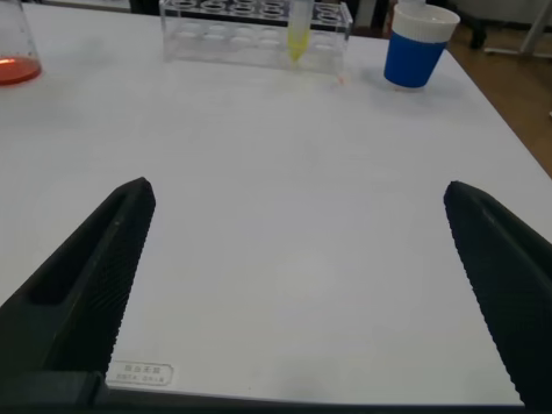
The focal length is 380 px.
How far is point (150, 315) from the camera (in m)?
0.235
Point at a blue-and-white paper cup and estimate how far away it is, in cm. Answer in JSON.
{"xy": [425, 23], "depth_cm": 42.9}
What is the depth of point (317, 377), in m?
0.216
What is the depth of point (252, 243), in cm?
28.6
